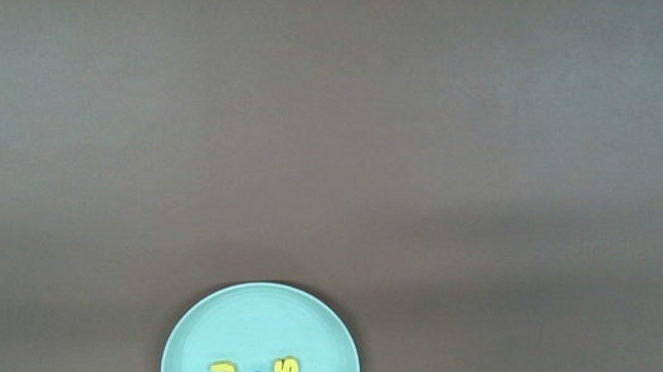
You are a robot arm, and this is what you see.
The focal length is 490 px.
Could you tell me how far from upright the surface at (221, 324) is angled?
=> 87°
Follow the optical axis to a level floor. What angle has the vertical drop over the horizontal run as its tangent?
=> 83°
